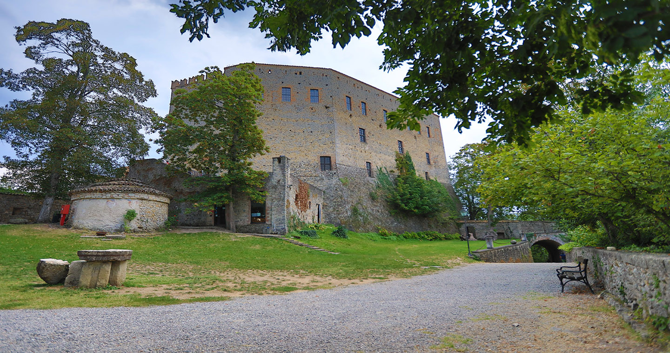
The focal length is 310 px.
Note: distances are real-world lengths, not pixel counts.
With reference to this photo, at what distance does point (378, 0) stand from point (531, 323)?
179 inches

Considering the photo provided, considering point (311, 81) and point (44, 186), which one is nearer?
point (44, 186)

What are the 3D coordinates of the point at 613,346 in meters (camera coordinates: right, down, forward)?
(3.03, 1.85, 3.40)

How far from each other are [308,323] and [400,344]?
1.35m

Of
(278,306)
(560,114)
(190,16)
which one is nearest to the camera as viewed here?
(190,16)

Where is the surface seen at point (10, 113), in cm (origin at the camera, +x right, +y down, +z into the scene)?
(-1629, -319, 1569)

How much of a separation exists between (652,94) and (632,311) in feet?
30.7

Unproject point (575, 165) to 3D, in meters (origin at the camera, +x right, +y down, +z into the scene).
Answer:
(4.13, -0.20, 5.36)

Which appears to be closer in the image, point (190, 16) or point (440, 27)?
point (440, 27)

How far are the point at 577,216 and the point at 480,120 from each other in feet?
21.3

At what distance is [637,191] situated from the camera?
5.05 meters

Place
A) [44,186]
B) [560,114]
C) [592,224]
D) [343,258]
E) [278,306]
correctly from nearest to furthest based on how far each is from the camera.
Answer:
[278,306], [560,114], [592,224], [343,258], [44,186]

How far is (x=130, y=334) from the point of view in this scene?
3672 millimetres

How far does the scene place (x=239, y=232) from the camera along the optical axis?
58.4 feet

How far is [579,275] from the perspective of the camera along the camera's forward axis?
7.82 m

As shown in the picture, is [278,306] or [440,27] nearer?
[440,27]

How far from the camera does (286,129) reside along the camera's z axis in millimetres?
26953

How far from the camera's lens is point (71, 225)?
49.7 ft

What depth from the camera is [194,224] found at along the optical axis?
20.0m

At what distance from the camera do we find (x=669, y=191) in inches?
168

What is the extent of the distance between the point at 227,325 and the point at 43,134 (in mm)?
18369

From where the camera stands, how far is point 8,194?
65.7ft

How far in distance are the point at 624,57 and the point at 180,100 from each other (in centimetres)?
1949
